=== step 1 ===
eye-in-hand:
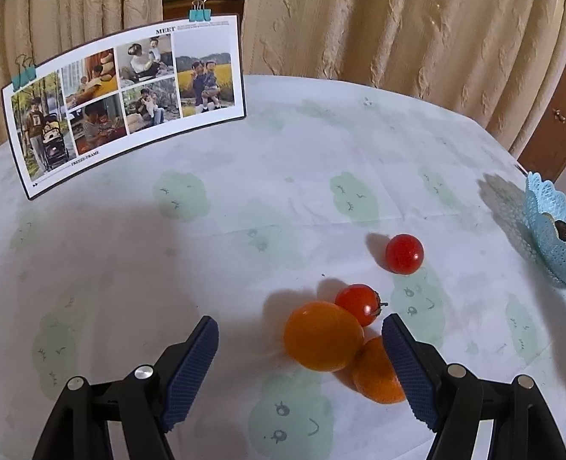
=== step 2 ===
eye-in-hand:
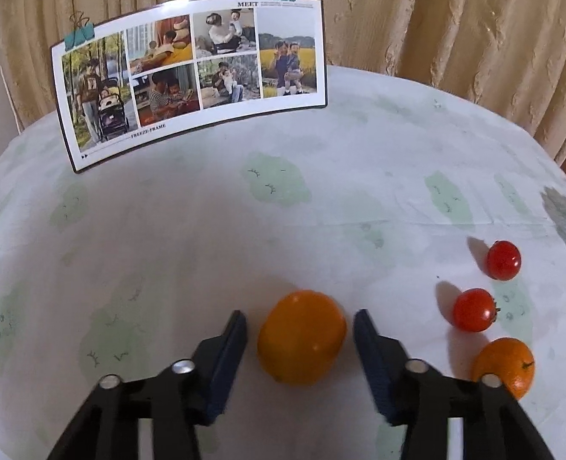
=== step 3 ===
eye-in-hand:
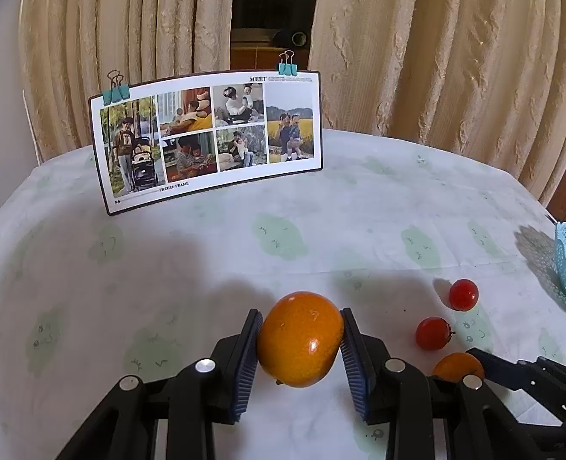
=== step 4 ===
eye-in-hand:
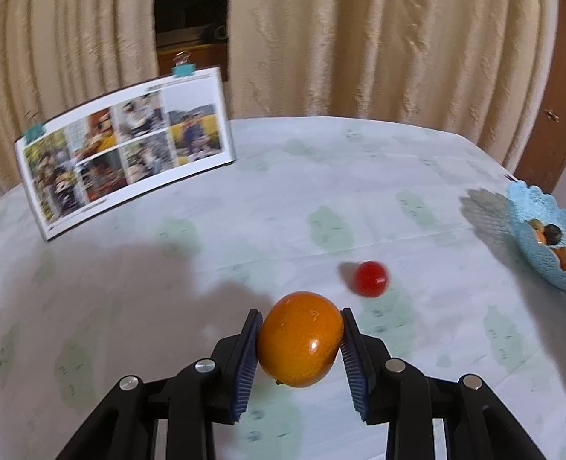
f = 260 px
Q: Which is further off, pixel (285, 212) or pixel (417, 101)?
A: pixel (417, 101)
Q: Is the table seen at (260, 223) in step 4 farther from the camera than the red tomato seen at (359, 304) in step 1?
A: yes
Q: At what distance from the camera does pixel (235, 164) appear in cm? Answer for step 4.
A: 35.9
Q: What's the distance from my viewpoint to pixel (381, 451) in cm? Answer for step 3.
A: 10.9
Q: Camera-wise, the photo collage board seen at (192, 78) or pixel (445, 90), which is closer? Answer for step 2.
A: photo collage board seen at (192, 78)
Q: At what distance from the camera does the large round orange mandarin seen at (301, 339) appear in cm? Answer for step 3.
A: 9.0
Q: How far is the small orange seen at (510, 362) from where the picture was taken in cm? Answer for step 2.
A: 7.9
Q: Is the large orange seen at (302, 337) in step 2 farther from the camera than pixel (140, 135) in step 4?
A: no
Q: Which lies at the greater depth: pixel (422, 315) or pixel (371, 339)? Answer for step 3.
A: pixel (422, 315)
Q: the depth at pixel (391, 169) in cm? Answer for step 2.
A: 21.5
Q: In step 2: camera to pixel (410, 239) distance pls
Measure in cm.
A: 16.4
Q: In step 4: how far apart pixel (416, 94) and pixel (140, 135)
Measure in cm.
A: 69.3
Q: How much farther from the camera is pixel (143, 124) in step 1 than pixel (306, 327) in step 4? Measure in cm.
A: 15.6
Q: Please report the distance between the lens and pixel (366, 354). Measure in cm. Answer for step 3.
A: 8.0
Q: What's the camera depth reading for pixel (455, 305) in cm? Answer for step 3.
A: 18.9
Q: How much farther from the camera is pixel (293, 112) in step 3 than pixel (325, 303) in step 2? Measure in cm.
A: 21.0
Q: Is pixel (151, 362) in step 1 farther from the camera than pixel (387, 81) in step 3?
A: no
